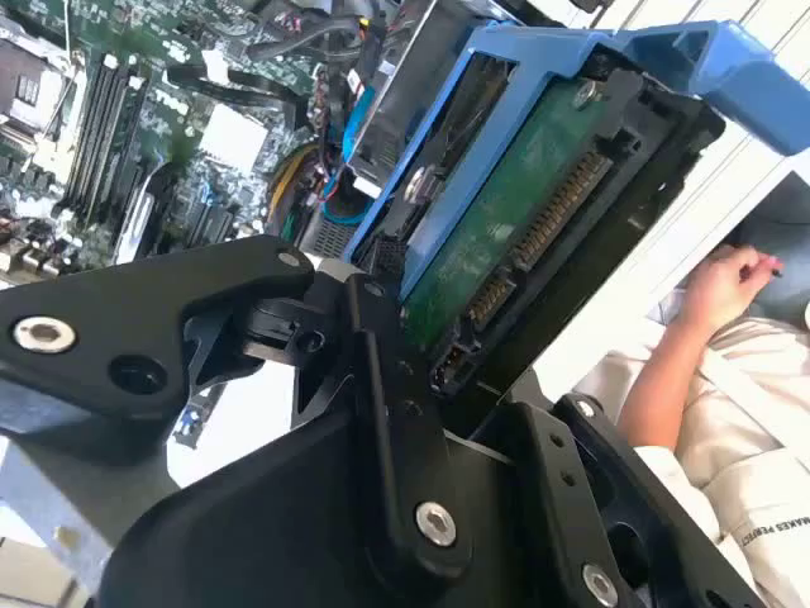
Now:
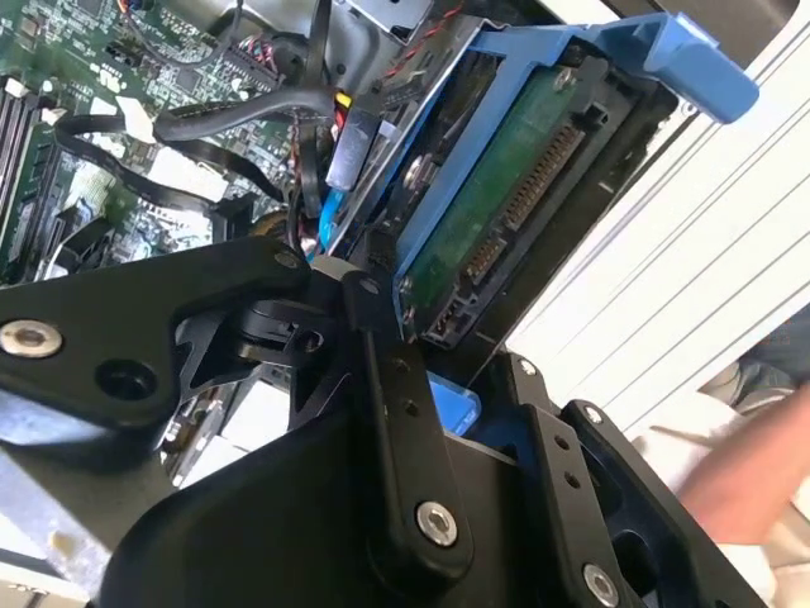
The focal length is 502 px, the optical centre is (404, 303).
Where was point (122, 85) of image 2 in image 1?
[186, 56]
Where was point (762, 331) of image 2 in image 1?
[711, 242]
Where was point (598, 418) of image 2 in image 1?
on the gripper
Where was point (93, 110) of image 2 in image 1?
[164, 78]
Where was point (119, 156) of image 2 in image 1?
[184, 113]
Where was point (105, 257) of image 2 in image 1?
[173, 197]
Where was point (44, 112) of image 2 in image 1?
[132, 78]
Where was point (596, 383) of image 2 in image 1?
hidden
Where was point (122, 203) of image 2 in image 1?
[184, 152]
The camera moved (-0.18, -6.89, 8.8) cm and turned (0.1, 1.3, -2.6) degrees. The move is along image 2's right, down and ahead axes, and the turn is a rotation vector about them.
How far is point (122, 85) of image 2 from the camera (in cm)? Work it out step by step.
In image 1: (186, 56)
Lens distortion: small
Corrected for the turn = (186, 56) rotated by (-0.1, -1.3, 2.6) degrees = (184, 45)
Parallax in x = 184 - 122 = 62 px
Pixels from centre = 184 - 404 = -220 px
Depth = (focal length * move right - pixels from centre * move ahead) / parallax = (502 * (-0.18) - (-220) * 8.8) / 62 = (-90.36 - (-1936)) / 62 = 1845.64 / 62 = 29.8 cm
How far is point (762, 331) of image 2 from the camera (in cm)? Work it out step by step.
In image 1: (711, 242)
Lens distortion: small
Corrected for the turn = (711, 242) rotated by (-0.1, -1.3, 2.6) degrees = (698, 257)
Parallax in y = 257 - 331 = -74 px
Pixels from centre = 257 - 303 = -46 px
Depth = (focal length * move down - pixels from centre * move ahead) / parallax = (502 * (-6.89) - (-46) * 8.8) / (-74) = (-3458.78 - (-404.8)) / (-74) = -3053.98 / (-74) = 41.3 cm
